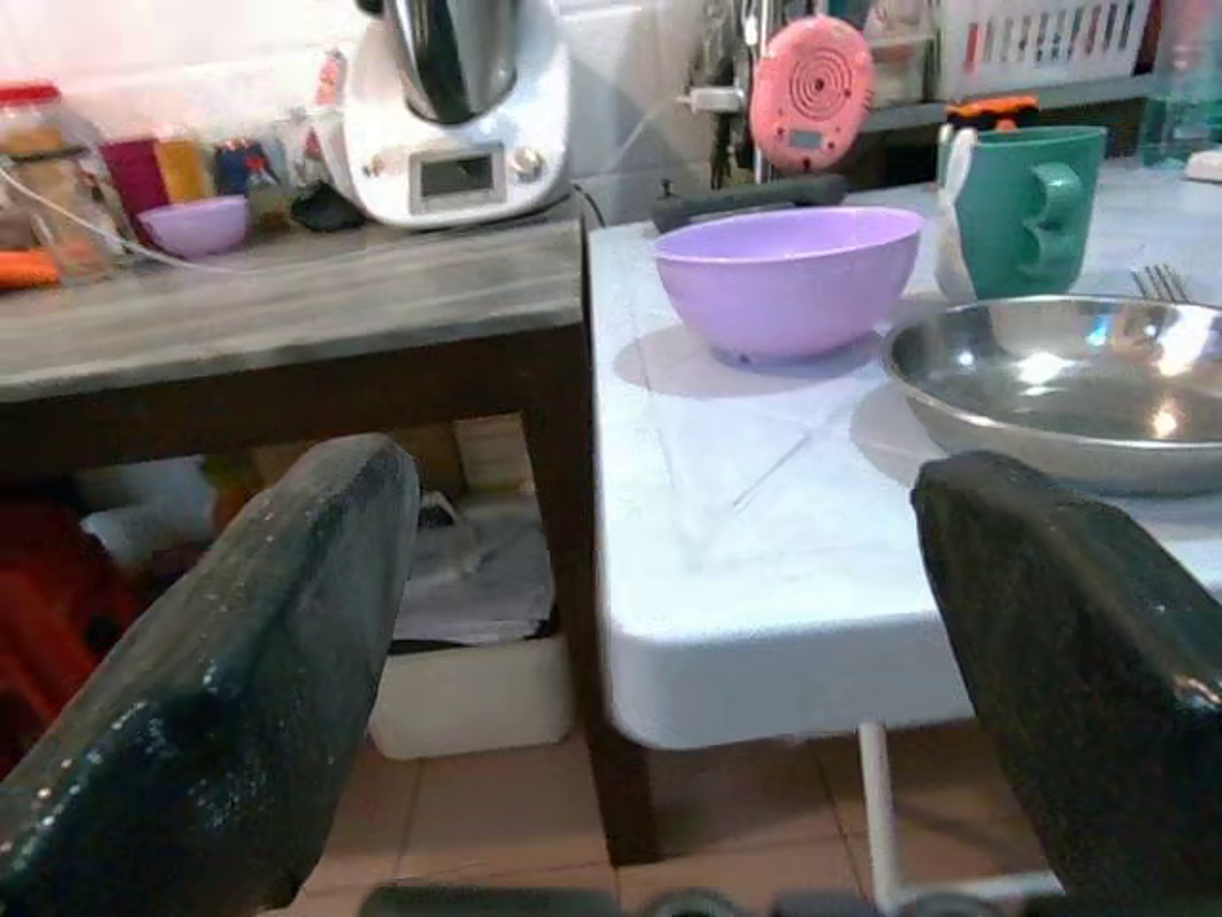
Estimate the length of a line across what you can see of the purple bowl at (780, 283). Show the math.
True size ≈ 12.0 cm
Edge pixels: (667, 291), (909, 276)
Size in pixels = √((909 − 667)² + (291 − 276)²) = 242 px
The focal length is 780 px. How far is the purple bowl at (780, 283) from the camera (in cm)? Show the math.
Distance from the camera = focal length × true size ÷ size in pixels = 780 × 12.0 ÷ 242 = 38.7 cm
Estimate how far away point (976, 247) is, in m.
0.425
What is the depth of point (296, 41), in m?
1.134
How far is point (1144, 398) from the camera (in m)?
0.314
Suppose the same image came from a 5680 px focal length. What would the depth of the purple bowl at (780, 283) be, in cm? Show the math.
Distance from the camera = focal length × true size ÷ size in pixels = 5680 × 12.0 ÷ 242 = 281.7 cm
